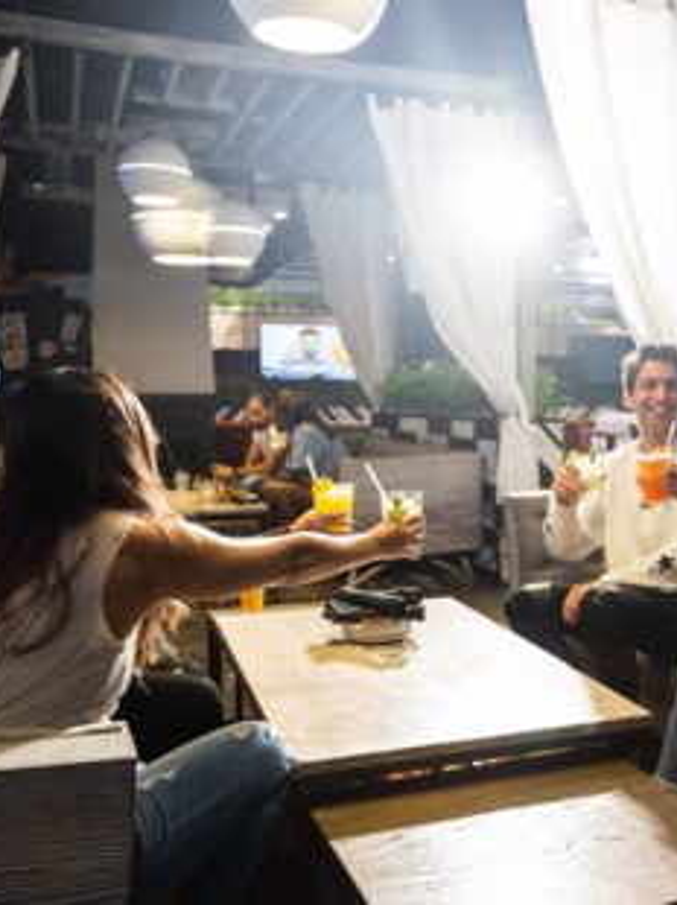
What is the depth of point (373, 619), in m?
2.578
